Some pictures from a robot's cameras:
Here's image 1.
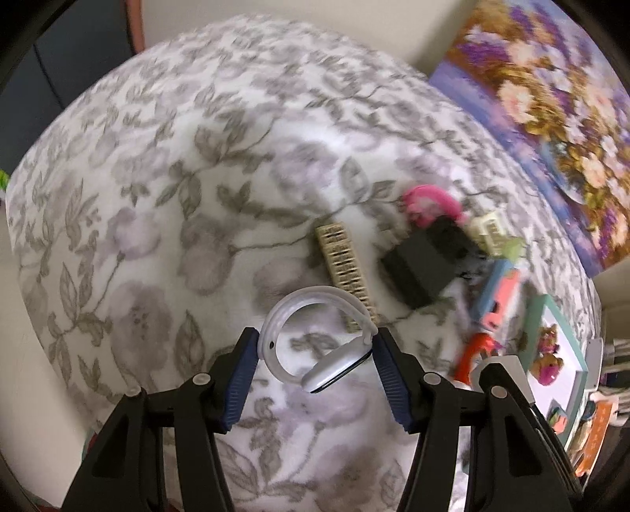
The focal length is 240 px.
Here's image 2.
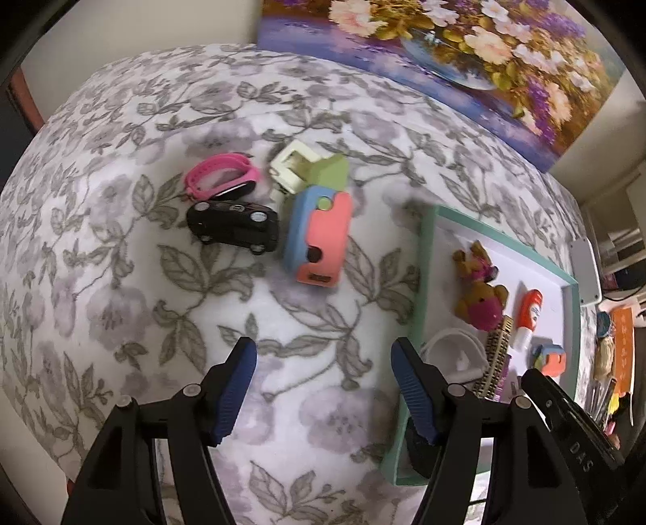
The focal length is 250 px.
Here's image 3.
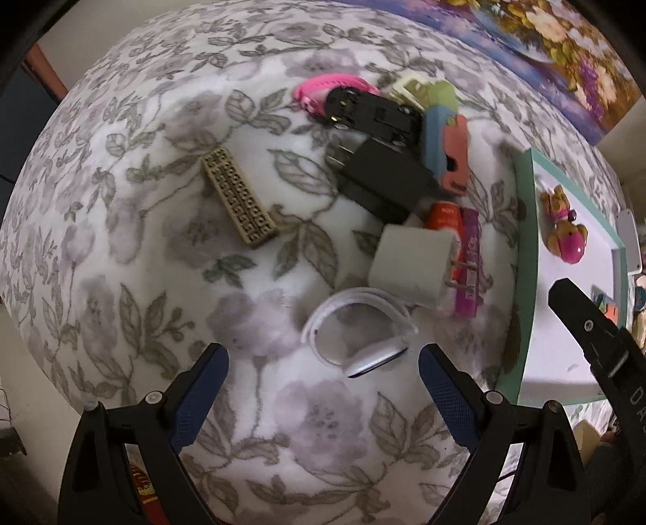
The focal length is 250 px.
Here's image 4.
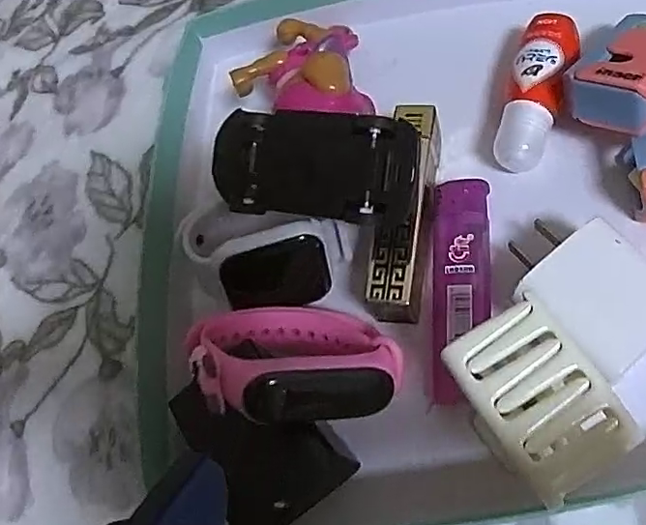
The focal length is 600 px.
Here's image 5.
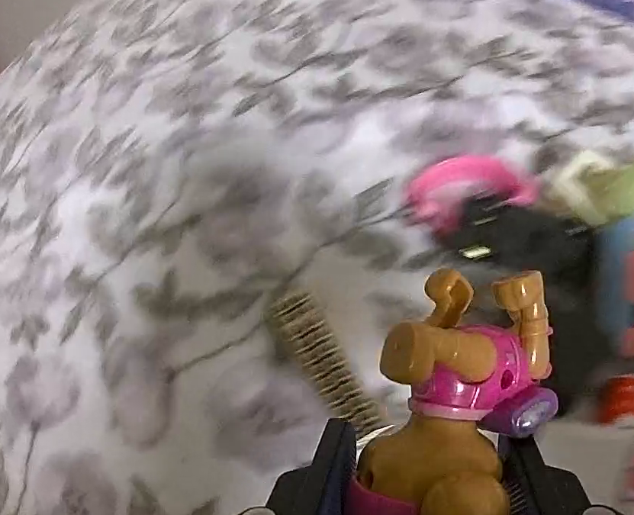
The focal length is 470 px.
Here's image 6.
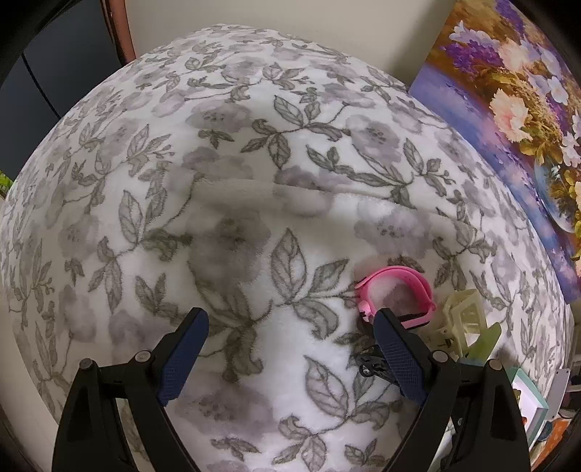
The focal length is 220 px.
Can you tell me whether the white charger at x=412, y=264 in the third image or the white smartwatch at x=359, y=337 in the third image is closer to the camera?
The white charger
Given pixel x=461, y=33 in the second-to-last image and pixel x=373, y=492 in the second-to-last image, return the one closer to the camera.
Pixel x=373, y=492 in the second-to-last image
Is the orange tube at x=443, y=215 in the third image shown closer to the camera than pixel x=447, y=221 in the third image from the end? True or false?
True
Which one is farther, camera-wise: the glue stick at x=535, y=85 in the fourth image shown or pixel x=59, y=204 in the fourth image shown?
Pixel x=59, y=204 in the fourth image shown
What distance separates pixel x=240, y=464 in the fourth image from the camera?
17.4 centimetres
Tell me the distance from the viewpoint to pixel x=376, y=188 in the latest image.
18.5 centimetres
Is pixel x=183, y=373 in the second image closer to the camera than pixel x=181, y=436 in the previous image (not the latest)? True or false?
True
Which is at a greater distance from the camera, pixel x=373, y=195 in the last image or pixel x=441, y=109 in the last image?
Pixel x=441, y=109 in the last image
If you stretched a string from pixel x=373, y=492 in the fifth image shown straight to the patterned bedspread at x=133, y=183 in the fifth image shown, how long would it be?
28.3 centimetres
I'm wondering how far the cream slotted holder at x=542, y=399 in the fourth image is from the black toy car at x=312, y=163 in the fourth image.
10.2 centimetres
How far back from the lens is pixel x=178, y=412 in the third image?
6.2 centimetres
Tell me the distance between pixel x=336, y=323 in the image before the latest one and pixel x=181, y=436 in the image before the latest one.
9.8 centimetres
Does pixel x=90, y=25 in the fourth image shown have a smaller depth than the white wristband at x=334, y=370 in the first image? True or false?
False
